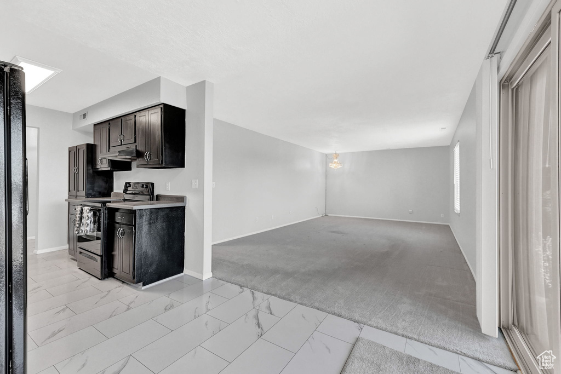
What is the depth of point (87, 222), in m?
3.105
